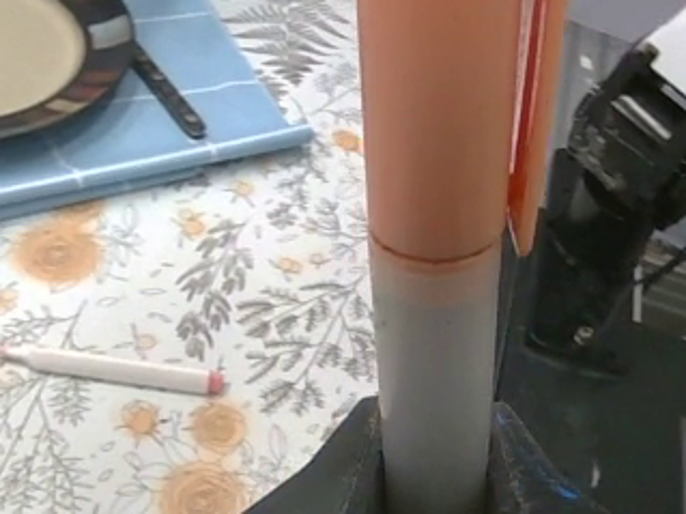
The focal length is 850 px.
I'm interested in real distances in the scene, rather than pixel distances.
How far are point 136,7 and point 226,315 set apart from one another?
288 mm

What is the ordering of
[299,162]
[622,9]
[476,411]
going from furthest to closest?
[622,9]
[299,162]
[476,411]

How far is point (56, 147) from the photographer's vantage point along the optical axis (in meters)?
0.542

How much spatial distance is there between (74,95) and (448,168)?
19.88 inches

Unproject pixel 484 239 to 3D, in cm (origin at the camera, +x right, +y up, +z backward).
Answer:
(1.5, 0.2, -8.9)

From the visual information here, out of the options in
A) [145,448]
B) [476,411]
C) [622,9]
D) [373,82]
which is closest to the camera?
[373,82]

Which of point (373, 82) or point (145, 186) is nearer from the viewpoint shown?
point (373, 82)

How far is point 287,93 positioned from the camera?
0.629 metres

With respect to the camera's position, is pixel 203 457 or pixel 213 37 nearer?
pixel 203 457

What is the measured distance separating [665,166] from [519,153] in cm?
40.5

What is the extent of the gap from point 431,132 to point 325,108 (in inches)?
21.83

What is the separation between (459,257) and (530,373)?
1.402 feet

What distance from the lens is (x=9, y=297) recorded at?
467mm

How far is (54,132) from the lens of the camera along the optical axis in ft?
1.807

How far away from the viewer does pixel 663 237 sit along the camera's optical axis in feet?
1.979

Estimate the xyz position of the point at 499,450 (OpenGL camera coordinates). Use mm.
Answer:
(21, -26, -112)

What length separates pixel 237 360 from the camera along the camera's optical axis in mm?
467

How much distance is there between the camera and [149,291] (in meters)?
0.487

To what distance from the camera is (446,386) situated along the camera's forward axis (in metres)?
0.099

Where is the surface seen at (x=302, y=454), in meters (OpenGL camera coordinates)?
(-0.020, -0.102, -0.435)

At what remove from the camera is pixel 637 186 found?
0.470m

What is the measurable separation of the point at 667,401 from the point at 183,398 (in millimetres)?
291

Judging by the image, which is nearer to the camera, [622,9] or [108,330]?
[108,330]
